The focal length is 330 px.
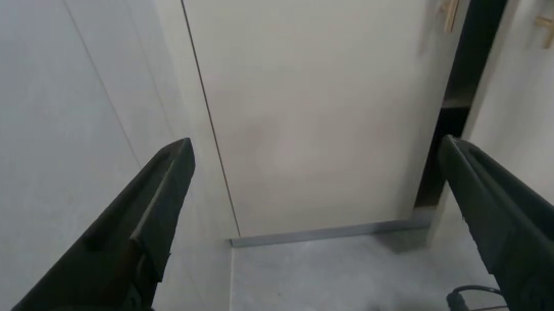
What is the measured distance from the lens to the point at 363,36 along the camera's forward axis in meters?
0.473

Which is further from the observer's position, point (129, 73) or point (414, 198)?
point (414, 198)

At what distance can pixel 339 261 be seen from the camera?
2.627 ft

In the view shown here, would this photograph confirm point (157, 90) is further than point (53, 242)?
Yes

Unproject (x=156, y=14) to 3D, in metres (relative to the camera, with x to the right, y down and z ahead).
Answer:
(-0.151, -0.178, 0.429)

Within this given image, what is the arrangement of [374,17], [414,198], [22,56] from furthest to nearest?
[414,198] > [374,17] > [22,56]

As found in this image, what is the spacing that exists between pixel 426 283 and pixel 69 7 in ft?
2.668

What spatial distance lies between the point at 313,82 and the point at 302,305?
0.497 meters

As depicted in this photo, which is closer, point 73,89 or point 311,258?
point 73,89

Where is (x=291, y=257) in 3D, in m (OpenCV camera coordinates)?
(0.037, 0.251, 0.811)

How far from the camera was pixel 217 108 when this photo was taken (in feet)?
1.804

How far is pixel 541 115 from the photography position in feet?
1.895

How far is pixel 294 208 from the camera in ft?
2.363

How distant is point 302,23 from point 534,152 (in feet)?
1.768

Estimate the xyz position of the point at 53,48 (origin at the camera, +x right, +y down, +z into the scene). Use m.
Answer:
(-0.134, -0.064, 0.206)

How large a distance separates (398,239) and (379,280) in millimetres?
131

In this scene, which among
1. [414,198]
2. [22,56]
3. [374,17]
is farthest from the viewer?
[414,198]

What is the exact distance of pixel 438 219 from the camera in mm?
751

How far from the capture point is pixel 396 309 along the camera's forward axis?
71.1 cm

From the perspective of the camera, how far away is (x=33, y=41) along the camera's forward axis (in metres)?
0.190

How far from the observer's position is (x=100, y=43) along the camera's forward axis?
26.2 centimetres

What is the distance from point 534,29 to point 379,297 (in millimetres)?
593

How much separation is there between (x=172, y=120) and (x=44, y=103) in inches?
9.76
